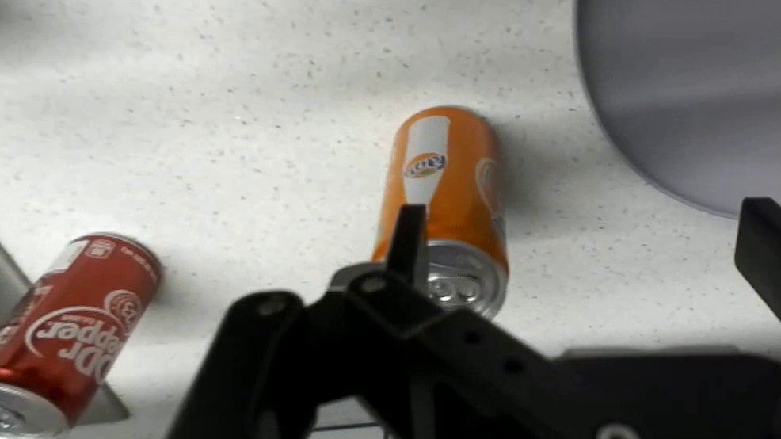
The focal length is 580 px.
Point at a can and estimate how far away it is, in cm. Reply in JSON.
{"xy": [34, 378], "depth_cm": 27.1}
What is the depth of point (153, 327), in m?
0.396
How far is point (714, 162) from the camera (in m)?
0.314
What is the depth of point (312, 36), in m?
0.279
